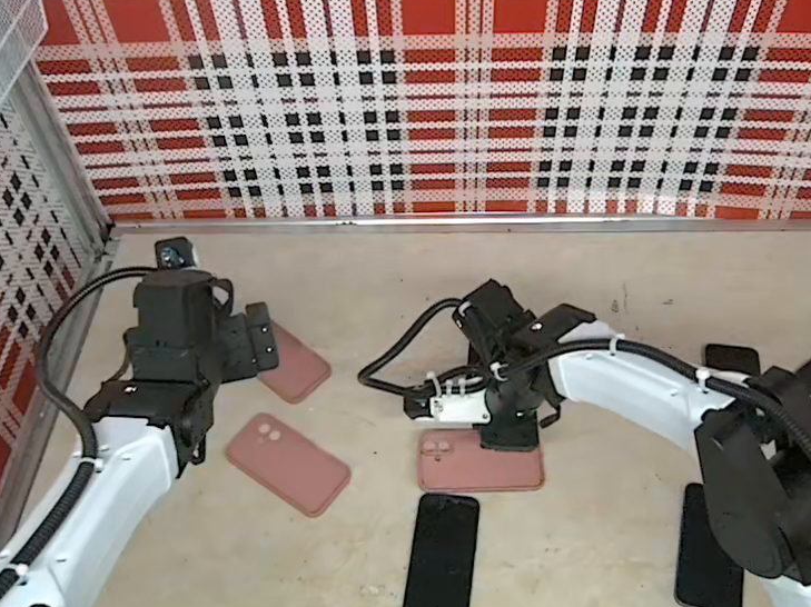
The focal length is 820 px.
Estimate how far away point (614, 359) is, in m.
0.674
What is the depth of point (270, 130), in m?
1.161
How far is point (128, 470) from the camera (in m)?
0.548
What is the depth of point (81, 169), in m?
1.181
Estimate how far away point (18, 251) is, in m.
1.070
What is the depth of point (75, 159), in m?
1.162
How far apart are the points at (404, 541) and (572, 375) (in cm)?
33.6
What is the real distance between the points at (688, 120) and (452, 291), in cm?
41.4
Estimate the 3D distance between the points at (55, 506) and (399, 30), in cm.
73.0
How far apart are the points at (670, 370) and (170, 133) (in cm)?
82.4
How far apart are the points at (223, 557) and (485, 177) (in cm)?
65.8
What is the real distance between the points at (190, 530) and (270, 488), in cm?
10.0
